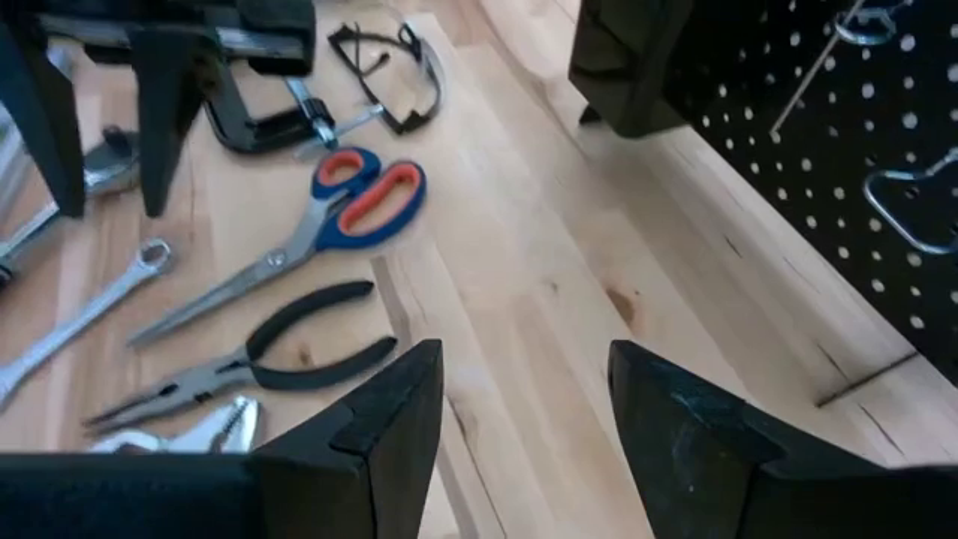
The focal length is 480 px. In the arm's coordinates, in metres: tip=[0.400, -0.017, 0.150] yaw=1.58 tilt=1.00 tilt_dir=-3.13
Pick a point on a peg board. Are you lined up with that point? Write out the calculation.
Peg board: at (873, 119)
Spot straight below the gripper: (505, 501)
Error right in the picture ≈ 0.184 m
Error up in the picture ≈ 0.152 m
Picture right, in the arm's axes = (cos(yaw), sin(yaw)) = (cos(1.58), sin(1.58)) = (-0.009, 1.000)
Picture up, in the arm's axes = (-sin(yaw), cos(yaw)) = (-1.000, -0.009)
Move = error right × picture right + error up × picture up = 0.184 × (-0.009, 1.000) + 0.152 × (-1.000, -0.009) = (-0.154, 0.183) m
Goal = tip + move = (0.400, -0.017) + (-0.154, 0.183) = (0.246, 0.166) m
Distance to move = √((-0.154)² + 0.183²) = 0.239 m
Lined up (within 0.02 m)? 0.239 ≥ 0.02, so no
